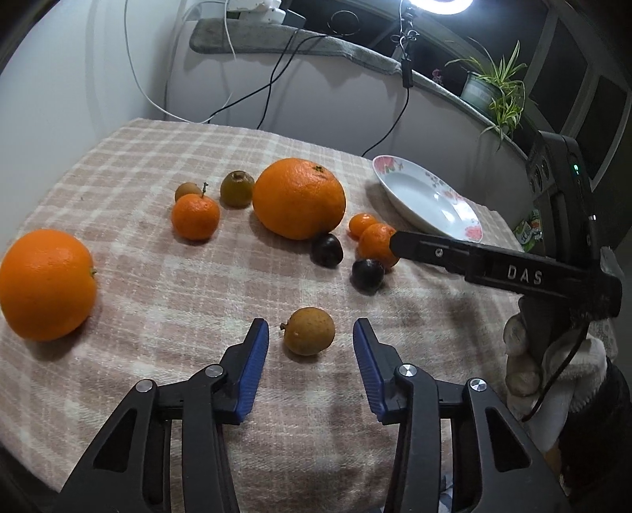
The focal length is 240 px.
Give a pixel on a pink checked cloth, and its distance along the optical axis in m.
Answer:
(157, 276), 0.139 m

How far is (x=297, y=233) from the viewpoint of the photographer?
0.18 metres

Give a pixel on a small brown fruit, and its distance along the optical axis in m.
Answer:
(309, 330), 0.121 m

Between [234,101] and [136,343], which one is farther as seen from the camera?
[234,101]

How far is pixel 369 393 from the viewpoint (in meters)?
0.08

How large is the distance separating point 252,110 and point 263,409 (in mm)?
533

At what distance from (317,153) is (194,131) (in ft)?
0.61

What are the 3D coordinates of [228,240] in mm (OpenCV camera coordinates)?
(-63, -17, 178)

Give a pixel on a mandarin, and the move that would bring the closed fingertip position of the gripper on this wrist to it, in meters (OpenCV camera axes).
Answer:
(195, 216), offset (-0.081, -0.067, 0.023)

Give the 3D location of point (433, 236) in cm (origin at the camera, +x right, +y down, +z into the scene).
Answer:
(7.9, -1.7, 14.3)

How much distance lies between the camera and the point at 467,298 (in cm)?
21.3

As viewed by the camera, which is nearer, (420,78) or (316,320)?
(316,320)

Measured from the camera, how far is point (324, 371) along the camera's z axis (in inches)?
5.26

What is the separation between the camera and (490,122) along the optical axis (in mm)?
427

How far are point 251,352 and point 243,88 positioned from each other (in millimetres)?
517

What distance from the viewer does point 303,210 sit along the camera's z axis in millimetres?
166

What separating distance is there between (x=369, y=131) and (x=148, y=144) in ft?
1.48

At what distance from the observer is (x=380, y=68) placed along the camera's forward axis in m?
0.36

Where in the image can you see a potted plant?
(493, 87)

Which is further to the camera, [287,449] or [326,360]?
[326,360]

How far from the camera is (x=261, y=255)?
0.18m
